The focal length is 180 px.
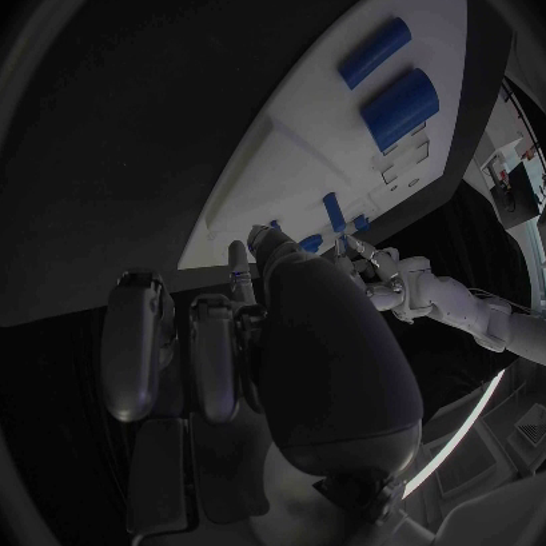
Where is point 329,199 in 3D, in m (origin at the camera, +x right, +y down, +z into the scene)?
(0.063, -0.067, 0.192)

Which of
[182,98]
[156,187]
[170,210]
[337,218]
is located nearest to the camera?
[182,98]

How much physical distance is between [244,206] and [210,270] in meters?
0.176

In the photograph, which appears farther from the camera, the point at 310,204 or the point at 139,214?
the point at 310,204

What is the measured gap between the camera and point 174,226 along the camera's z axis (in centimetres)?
16.8

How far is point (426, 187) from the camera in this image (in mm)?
301

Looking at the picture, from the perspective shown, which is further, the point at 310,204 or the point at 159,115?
the point at 310,204

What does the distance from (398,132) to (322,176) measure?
7.8 centimetres

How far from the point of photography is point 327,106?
4.12 inches

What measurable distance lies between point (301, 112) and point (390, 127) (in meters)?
0.065

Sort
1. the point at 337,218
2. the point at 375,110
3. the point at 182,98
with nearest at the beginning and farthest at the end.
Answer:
the point at 182,98
the point at 375,110
the point at 337,218

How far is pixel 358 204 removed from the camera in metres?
0.274

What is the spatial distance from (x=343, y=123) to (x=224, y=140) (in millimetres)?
94

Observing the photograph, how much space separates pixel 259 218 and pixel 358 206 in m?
0.188

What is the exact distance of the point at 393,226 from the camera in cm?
51.1

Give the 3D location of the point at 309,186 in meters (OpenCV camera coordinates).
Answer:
(0.035, -0.069, 0.168)

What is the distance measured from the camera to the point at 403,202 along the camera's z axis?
0.340 meters

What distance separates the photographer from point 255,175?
0.423ft

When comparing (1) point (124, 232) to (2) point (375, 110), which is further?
(1) point (124, 232)

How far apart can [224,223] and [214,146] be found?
64 millimetres

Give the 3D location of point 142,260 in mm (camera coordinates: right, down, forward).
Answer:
(-161, -13, 189)

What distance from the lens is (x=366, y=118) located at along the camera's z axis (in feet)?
0.344

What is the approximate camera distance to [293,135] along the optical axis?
0.118 m
